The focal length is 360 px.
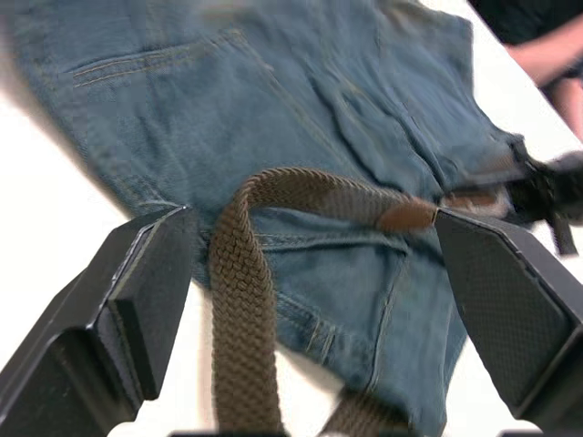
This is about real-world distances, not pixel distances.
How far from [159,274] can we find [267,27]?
26.5 centimetres

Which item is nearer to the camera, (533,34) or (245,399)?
(245,399)

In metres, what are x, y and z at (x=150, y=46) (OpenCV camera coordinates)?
(-0.078, -0.094, 0.196)

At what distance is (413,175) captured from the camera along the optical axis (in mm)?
300

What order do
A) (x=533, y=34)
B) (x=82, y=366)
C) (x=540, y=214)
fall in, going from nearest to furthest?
(x=82, y=366) < (x=540, y=214) < (x=533, y=34)

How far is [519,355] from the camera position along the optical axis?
0.07 metres

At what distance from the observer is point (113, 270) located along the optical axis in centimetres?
6.4

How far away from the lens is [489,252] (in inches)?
3.06

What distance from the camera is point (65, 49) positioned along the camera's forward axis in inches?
6.37

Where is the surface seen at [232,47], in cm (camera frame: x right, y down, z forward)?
(-4.1, -11.7, 24.6)

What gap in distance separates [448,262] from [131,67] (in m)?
0.18

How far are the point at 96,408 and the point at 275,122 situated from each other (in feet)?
0.68

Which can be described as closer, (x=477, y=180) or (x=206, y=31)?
(x=206, y=31)

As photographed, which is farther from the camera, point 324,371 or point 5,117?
point 324,371

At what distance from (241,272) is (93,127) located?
0.09 meters

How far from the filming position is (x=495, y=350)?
0.08 metres

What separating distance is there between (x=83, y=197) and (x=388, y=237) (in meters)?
0.19

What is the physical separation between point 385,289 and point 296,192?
0.09 meters

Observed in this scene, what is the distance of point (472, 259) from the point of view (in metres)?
0.09

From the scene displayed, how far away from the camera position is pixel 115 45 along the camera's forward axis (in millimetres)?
180

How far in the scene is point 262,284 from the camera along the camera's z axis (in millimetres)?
165

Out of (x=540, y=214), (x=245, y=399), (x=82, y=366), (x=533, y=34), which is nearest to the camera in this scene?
(x=82, y=366)

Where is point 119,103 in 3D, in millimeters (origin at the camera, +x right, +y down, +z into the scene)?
(-82, -55, 170)
